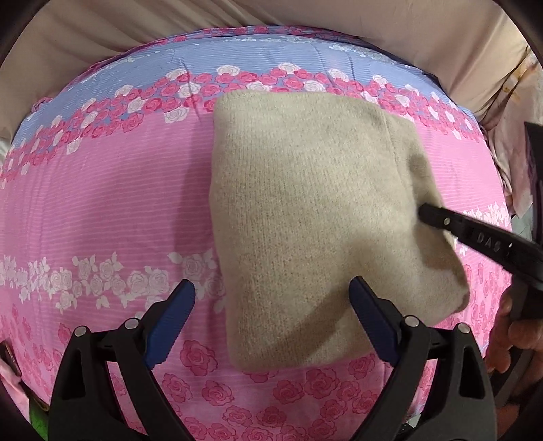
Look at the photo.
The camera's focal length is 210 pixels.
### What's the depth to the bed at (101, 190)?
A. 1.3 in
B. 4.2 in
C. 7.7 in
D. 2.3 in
C.

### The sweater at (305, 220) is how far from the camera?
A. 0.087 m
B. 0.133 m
B.

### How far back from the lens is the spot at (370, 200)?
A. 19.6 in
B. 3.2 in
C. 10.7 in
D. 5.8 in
D.

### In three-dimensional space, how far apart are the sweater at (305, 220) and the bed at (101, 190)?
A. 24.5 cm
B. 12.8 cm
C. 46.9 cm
A.

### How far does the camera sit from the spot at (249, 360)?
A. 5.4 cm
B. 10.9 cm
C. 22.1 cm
B.

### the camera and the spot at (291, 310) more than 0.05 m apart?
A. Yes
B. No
A.

